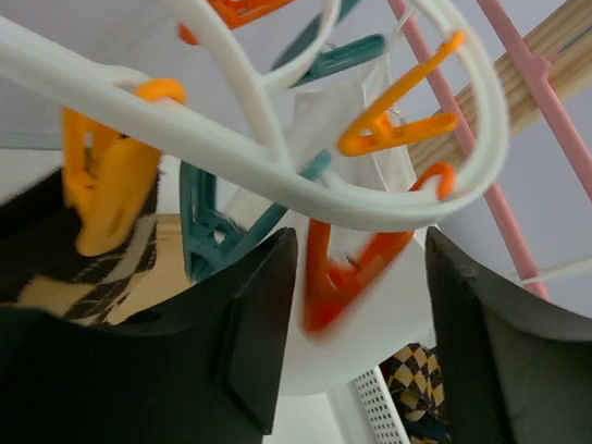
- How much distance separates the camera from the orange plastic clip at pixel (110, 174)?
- ~105mm
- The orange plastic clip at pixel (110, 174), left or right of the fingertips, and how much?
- 62mm left
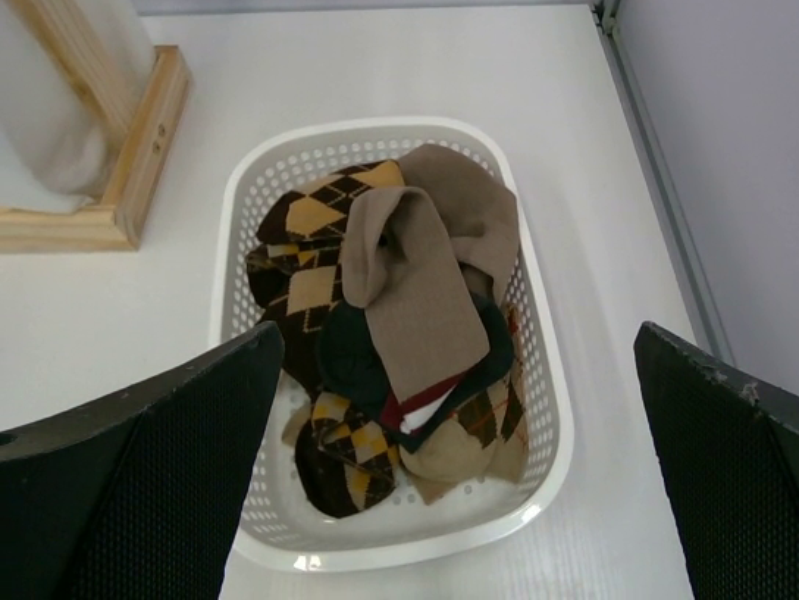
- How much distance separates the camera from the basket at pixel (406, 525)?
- ~416mm
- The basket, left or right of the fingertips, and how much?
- 42mm left
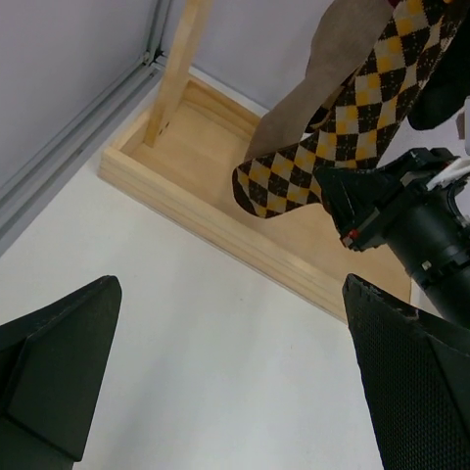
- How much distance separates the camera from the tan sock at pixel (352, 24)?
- ~353mm
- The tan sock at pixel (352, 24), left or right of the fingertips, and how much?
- 114mm right
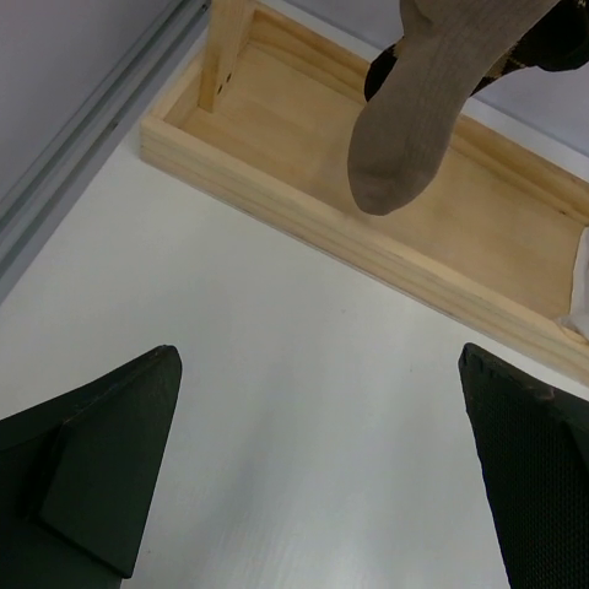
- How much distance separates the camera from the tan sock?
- ~295mm
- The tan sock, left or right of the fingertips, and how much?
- 87mm right
